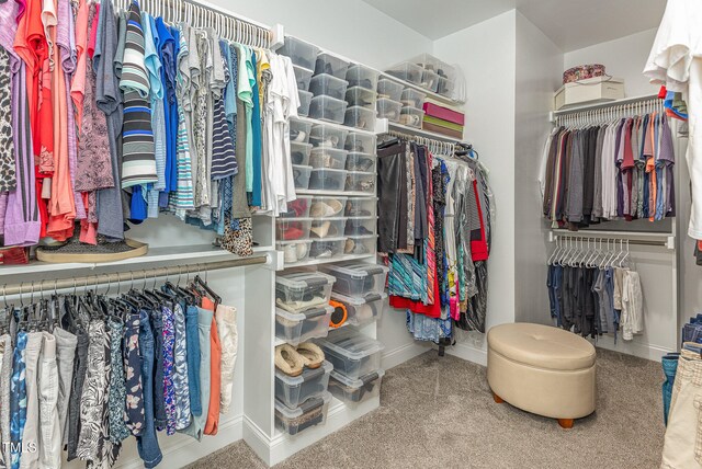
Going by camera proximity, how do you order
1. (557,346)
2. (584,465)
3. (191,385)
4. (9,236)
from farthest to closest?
(557,346) → (584,465) → (191,385) → (9,236)

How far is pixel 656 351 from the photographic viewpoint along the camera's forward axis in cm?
291

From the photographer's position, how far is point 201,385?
142cm

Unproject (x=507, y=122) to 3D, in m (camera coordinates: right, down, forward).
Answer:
(1.13, -0.81, 2.69)

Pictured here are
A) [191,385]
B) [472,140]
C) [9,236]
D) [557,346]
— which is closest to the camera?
[9,236]

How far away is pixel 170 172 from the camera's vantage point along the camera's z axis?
127 cm

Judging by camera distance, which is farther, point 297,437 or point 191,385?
point 297,437

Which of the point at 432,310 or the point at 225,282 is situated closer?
the point at 225,282

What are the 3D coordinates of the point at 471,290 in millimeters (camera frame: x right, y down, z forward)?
(815, 383, 2537)

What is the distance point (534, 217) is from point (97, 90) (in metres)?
2.88

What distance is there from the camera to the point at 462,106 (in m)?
2.95

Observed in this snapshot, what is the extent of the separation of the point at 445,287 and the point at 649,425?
4.15ft

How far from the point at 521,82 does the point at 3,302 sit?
10.3 ft

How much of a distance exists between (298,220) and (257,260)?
0.99 feet

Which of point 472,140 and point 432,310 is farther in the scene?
point 472,140

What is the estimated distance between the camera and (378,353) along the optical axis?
6.78 feet

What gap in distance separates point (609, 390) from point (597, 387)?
0.06 metres

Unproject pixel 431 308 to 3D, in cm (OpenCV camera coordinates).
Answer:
(52, 48, 242)

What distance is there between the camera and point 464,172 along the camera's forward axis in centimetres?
249

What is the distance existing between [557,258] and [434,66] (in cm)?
188

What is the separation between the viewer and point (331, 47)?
237cm

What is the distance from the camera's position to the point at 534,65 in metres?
2.87

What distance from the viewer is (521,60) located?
271cm
